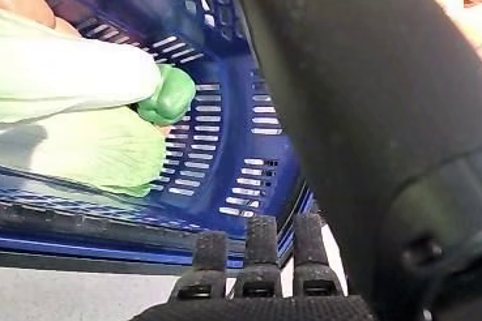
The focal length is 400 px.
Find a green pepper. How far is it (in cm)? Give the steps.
Location: (166, 93)
Endpoints: (153, 124), (182, 70)
Span in pixels = sqrt((182 - 153)^2 + (124 - 70)^2) = 61 px
Real span: about 8.3 cm
Depth = focal length * real span / span in pixels = 400 * 8.3 / 61 = 54.4 cm
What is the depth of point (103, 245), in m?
0.312
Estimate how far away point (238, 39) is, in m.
0.490
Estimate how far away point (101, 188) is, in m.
0.507
